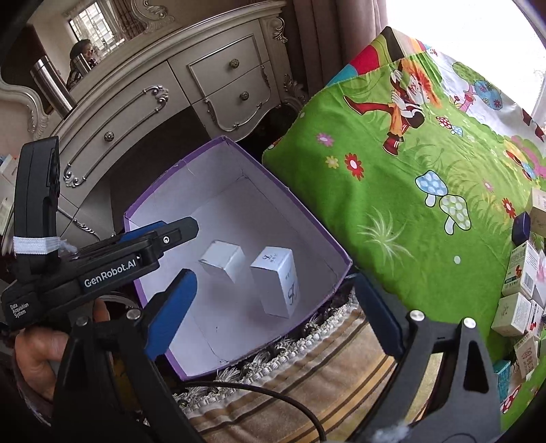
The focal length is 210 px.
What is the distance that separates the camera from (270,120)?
84.2 centimetres

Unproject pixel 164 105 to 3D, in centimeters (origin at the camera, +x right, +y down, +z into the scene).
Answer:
(-28.3, -26.9, 42.7)

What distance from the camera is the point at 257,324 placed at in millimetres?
285

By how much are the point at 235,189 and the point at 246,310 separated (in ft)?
0.78

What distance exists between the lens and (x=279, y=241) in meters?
0.32

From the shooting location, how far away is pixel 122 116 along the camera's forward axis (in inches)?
14.65

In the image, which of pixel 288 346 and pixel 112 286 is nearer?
pixel 112 286

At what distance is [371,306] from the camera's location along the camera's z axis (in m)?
0.08

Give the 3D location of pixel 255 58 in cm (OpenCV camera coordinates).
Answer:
(-6.0, -44.0, 48.5)

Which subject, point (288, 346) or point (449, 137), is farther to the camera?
point (449, 137)

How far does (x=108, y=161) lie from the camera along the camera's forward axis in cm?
41.5

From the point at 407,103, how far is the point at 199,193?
440 mm

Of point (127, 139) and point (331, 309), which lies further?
point (127, 139)

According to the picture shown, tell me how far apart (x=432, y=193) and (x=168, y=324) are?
29.7cm

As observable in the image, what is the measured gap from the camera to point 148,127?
0.44 m

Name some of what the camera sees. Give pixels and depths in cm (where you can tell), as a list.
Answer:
- taller lettered carton (278, 283)
- striped fringed cloth (341, 348): 13.3 cm
- dark blue case (521, 227)
- green cartoon cloth (392, 204): 22.3 cm

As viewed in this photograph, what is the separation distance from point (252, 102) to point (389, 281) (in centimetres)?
59.4

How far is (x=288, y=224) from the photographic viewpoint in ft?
1.09
